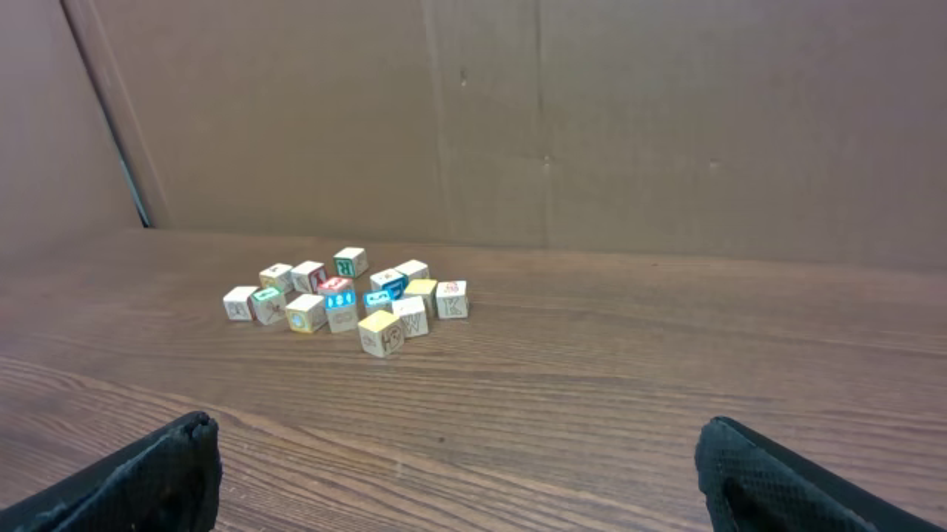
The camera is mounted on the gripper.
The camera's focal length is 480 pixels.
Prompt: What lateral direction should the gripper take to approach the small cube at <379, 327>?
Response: left

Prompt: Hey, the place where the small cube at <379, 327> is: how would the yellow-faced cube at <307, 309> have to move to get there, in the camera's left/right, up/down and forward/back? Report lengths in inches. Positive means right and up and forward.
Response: (3.4, -0.5, -2.0)

